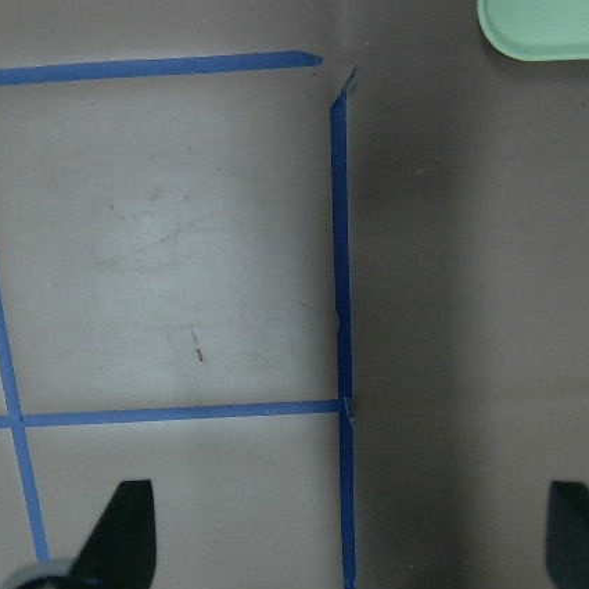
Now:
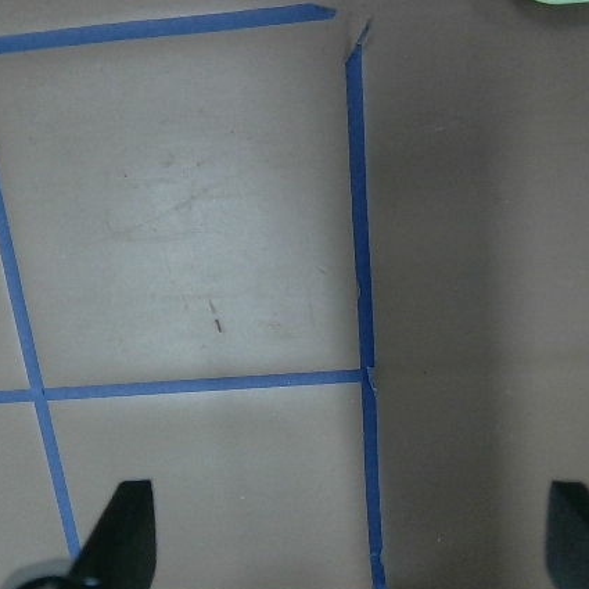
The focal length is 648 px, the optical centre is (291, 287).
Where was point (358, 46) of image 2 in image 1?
[343, 92]
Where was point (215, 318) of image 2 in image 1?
[197, 348]
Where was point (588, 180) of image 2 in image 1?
[556, 224]
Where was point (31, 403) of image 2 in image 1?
[8, 430]
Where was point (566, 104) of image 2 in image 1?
[536, 153]
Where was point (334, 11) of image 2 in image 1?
[321, 59]
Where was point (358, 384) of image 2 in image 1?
[335, 414]
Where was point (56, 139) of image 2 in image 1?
[45, 170]
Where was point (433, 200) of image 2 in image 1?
[410, 239]
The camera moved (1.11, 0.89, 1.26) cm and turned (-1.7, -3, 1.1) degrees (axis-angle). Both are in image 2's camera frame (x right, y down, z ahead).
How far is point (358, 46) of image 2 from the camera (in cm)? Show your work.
Same point in image 1: (343, 92)
Lens distortion: small
Without the rotation = (343, 92) rotated by (1.7, 3, -1.1) degrees = (374, 68)
Shift in y = 68 - 46 = 22 px
Pixels from centre = 68 - 287 = -219 px
Depth = (focal length · move down - pixels from centre · move ahead) / shift = (648 · 0.89 - (-219) · 1.26) / 22 = (576.72 - (-275.94)) / 22 = 852.66 / 22 = 38.8 cm
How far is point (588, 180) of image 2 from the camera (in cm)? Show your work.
Same point in image 1: (556, 224)
Lens distortion: small
Without the rotation = (556, 224) rotated by (1.7, 3, -1.1) degrees = (596, 197)
Shift in y = 197 - 180 = 17 px
Pixels from centre = 197 - 287 = -90 px
Depth = (focal length · move down - pixels from centre · move ahead) / shift = (648 · 0.89 - (-90) · 1.26) / 17 = (576.72 - (-113.4)) / 17 = 690.12 / 17 = 40.6 cm
